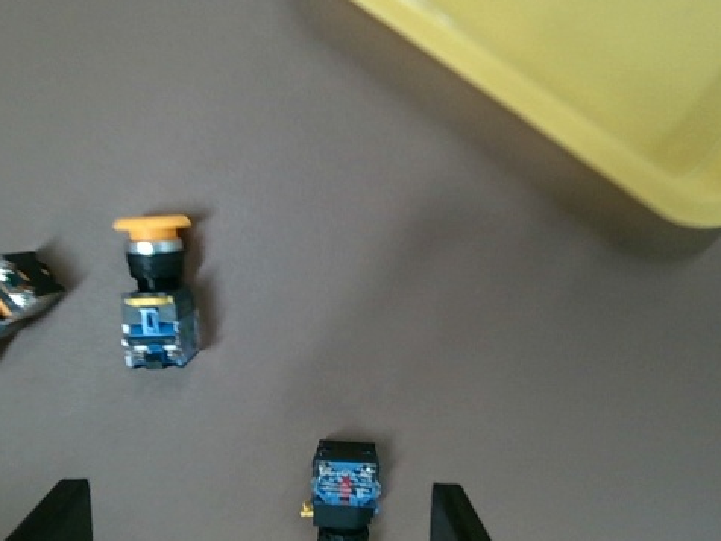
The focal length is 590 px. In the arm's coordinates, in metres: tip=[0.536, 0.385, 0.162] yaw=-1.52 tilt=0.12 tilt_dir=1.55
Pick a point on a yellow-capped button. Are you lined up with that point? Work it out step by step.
Yellow-capped button: pixel (340, 514)
Spot straight below the gripper: (320, 358)
Gap right in the image: about 0.012 m
Gap up in the image: about -0.079 m
Image right, in the arm's axes = (cos(yaw), sin(yaw)) = (cos(-1.52), sin(-1.52)) = (0.051, -0.999)
Image up, in the arm's axes = (-sin(yaw), cos(yaw)) = (0.999, 0.051)
Move = gap right * image right + gap up * image up = 0.012 * (0.051, -0.999) + (-0.079) * (0.999, 0.051) = (-0.078, -0.016) m
Target = tip + move = (0.536, 0.385) + (-0.078, -0.016) = (0.458, 0.369) m
Length of the move = sqrt((-0.078)^2 + (-0.016)^2) = 0.080 m
Lined up (within 0.02 m)? 0.080 >= 0.02, so no
